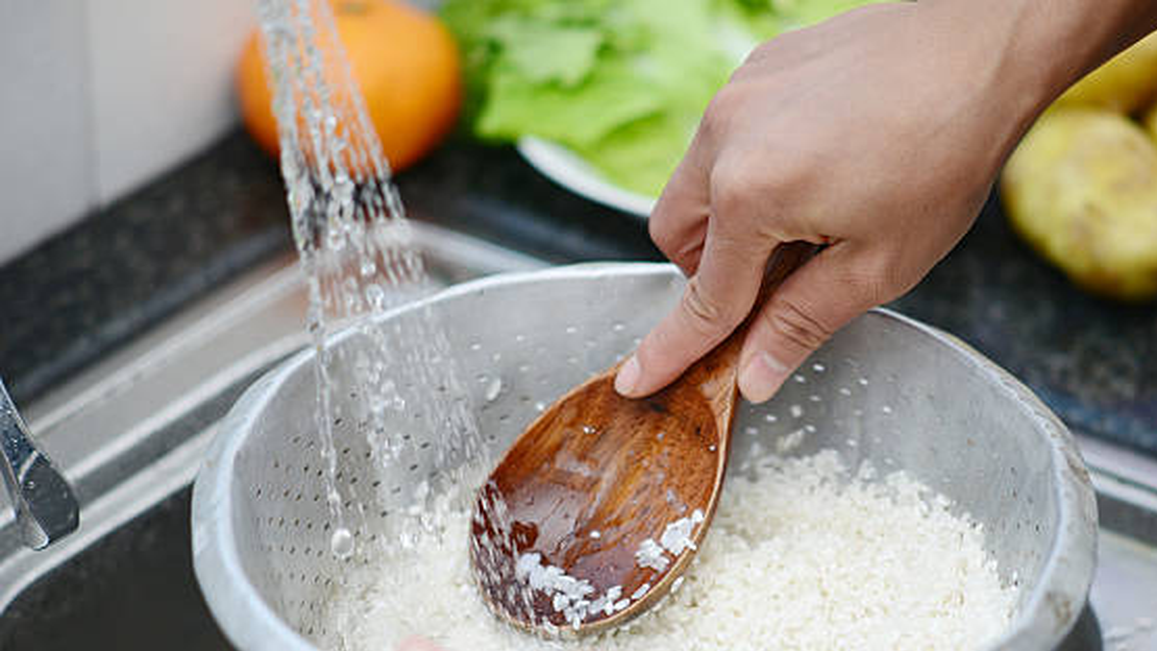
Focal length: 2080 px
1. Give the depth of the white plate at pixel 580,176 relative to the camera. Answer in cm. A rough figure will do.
85 centimetres.
